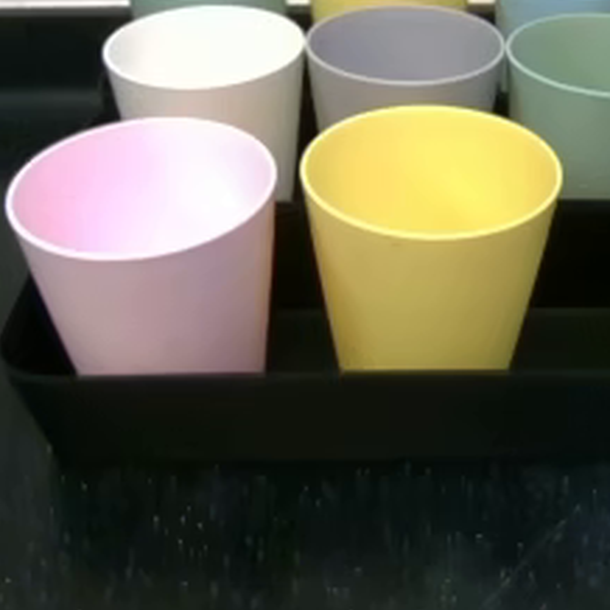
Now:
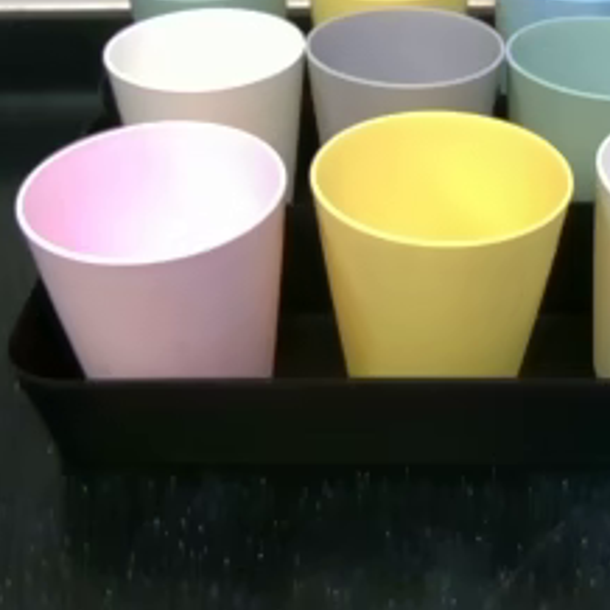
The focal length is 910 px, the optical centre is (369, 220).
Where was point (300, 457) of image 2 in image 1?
[300, 455]
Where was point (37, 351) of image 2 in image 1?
[28, 347]
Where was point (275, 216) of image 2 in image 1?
[266, 212]
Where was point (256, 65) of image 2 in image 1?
[254, 62]
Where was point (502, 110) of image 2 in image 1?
[501, 107]
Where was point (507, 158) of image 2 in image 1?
[498, 152]
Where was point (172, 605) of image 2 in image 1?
[170, 603]
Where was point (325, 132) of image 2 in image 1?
[320, 128]
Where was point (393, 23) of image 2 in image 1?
[393, 21]
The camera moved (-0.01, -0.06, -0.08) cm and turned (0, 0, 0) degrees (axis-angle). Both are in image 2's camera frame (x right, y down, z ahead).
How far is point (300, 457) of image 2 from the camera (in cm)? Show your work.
Match in image 1: (300, 455)
Lens distortion: small
Corrected for the turn = (300, 455) rotated by (0, 0, 0) degrees = (300, 455)
Shift in y = 455 − 457 = -2 px, too small to triangulate
Depth by eye ≈ 27.5 cm
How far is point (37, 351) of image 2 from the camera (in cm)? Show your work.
Match in image 1: (28, 347)
Lens distortion: small
Corrected for the turn = (28, 347) rotated by (0, 0, 0) degrees = (28, 347)
Shift in x = 28 − 37 = -9 px, too small to triangulate
Depth by eye ≈ 27.8 cm
